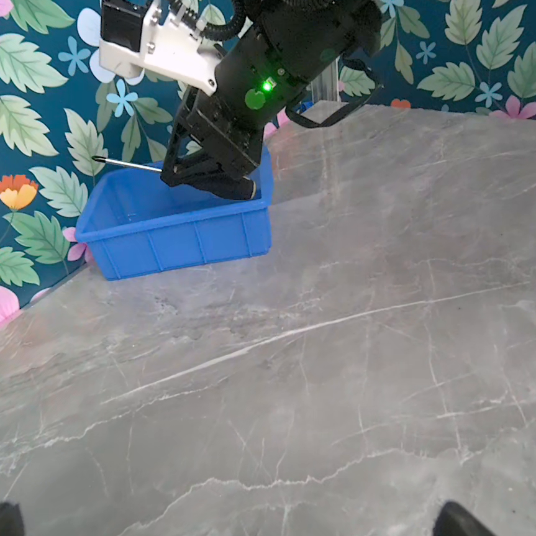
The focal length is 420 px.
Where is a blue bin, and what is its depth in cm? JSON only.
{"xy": [148, 226], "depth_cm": 41.1}
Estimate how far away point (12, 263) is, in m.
0.472
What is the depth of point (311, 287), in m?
0.387
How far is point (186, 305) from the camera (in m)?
0.405
